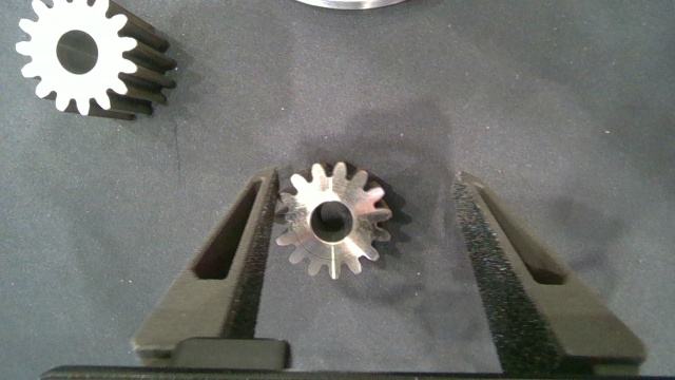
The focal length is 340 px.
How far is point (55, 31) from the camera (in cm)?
11.4
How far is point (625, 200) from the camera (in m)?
0.143
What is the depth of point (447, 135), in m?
0.140
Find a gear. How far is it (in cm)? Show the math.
Pixel: (324, 232)
Endpoints: (330, 273), (340, 163)
Apparent size = sqrt((340 - 330)^2 + (273 - 163)^2) = 110 px
Physical size ≈ 4.0 cm
Depth = focal length * physical size / apparent size = 340 * 4.0 / 110 = 12.4 cm
